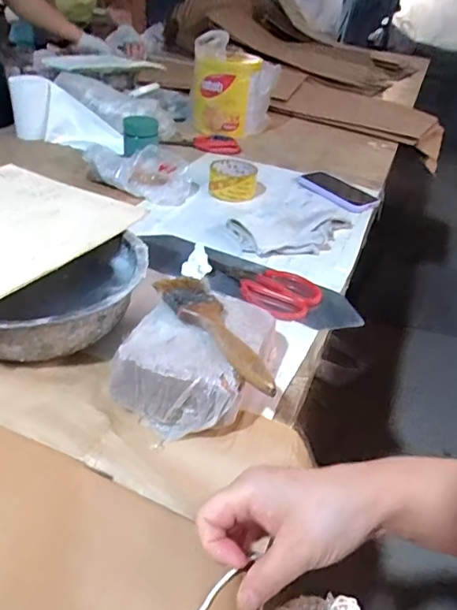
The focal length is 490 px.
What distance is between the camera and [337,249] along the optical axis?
29.88 inches

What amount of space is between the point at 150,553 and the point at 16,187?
0.52 m

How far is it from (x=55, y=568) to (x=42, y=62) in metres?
1.34

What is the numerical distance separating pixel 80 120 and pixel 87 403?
0.81 m

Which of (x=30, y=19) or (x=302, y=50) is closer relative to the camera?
(x=30, y=19)

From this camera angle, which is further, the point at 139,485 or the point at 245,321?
the point at 245,321

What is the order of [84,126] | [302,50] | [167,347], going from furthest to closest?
[302,50] → [84,126] → [167,347]

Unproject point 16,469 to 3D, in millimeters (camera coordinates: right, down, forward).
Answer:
(-141, 109, 324)

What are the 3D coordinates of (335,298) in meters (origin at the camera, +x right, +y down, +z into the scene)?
(0.140, -0.009, 0.642)

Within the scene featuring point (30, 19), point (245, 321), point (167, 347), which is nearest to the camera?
point (167, 347)

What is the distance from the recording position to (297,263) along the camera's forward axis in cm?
69.7

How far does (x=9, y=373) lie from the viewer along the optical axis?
460mm

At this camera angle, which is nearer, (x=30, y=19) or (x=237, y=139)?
(x=237, y=139)

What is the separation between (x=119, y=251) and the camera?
56.6 centimetres

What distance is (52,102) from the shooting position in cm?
103.4

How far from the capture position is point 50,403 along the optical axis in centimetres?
43.4

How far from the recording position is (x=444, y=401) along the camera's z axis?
1.52m

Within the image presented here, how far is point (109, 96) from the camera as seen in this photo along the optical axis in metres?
1.08

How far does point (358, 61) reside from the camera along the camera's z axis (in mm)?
2375

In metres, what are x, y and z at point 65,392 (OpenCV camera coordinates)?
(-0.148, 0.079, 0.445)

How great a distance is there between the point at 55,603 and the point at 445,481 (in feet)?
0.80

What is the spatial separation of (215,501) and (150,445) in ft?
0.38

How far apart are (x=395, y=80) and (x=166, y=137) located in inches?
62.86
